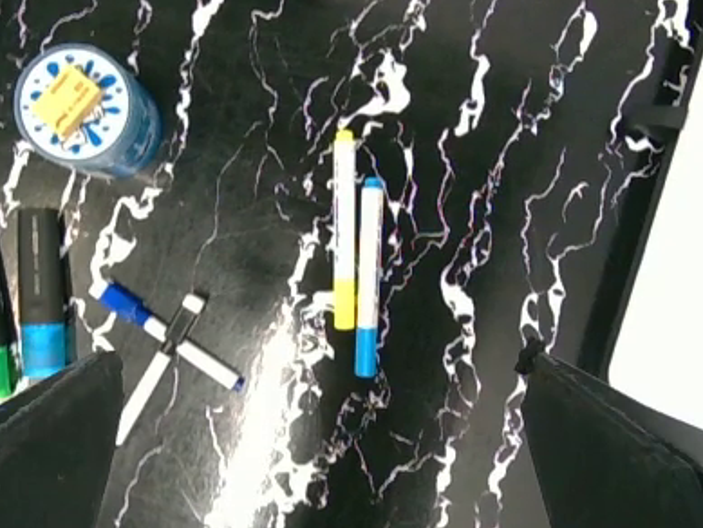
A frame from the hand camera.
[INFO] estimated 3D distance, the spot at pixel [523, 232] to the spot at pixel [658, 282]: 8.5 cm
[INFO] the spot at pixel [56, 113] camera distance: 36.2 cm
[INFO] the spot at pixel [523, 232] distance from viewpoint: 45.4 cm
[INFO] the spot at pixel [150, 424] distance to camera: 44.5 cm
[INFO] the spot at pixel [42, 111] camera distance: 36.3 cm
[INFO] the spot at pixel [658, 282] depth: 42.1 cm
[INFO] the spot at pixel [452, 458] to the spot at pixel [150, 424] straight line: 19.4 cm
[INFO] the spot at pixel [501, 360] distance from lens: 45.4 cm
